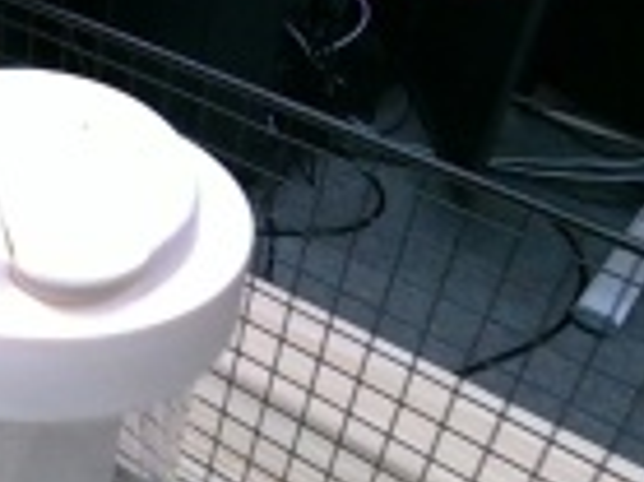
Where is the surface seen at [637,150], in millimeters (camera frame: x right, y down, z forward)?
(591, -180, 2153)

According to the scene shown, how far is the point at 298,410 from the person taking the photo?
416 millimetres

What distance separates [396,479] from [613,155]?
1886mm

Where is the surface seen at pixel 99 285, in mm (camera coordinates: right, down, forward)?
(-36, 7, 161)

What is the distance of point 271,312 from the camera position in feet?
1.535

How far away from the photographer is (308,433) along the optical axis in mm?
408

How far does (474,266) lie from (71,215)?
155.6 centimetres

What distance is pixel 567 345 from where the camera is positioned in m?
1.624

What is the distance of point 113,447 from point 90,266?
0.150 ft

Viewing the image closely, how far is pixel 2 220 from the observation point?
0.166 meters

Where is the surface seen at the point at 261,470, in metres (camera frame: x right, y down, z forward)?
(-0.024, 0.085, 0.383)

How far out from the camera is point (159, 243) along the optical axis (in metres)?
0.170

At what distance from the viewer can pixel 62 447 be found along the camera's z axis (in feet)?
0.598

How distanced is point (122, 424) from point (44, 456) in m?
0.016

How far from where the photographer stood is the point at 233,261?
189 millimetres

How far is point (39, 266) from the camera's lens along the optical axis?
15.8 centimetres
